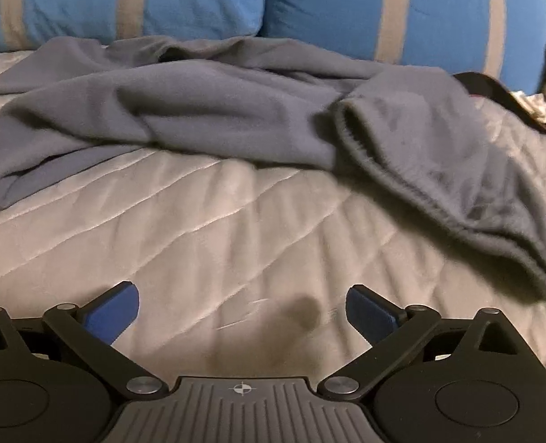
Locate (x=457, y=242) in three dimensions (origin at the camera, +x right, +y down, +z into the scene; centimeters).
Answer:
(14.3, 1.7, 23.2)

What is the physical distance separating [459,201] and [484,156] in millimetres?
73

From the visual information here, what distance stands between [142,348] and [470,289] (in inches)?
8.18

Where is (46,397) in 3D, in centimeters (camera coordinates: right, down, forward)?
(-4.2, 3.4, 4.7)

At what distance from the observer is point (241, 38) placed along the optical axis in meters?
0.332

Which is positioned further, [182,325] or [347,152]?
[347,152]

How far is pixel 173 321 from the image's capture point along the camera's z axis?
0.155 meters

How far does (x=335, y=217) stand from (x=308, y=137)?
6.7cm

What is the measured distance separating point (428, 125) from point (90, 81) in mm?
286

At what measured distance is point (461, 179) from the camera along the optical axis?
0.251 metres

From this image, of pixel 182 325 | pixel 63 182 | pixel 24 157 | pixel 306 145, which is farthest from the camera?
pixel 306 145

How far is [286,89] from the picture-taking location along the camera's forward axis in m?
0.273

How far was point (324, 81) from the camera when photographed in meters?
0.386

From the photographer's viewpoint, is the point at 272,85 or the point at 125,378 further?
the point at 272,85

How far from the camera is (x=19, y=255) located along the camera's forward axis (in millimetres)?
159

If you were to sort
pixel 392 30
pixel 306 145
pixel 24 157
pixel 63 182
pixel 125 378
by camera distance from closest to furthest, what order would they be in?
pixel 125 378
pixel 24 157
pixel 63 182
pixel 306 145
pixel 392 30

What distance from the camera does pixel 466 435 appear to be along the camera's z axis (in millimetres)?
42

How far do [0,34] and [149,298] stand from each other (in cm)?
53.1

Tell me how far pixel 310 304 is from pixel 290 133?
0.429 feet

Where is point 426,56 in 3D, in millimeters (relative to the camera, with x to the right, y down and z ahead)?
(264, -271, 473)

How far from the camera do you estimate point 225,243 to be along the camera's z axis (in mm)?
195

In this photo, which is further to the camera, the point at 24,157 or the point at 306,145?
the point at 306,145

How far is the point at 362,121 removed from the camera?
24.8 cm
